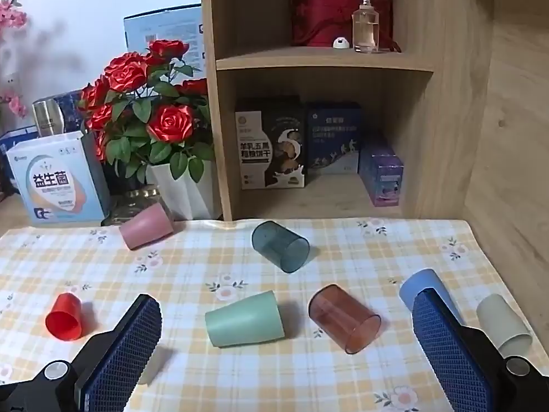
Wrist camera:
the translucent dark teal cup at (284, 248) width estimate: 6.7 cm
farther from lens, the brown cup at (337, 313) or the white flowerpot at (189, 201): The white flowerpot
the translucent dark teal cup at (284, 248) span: 11.1 cm
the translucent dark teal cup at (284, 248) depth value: 59.3 cm
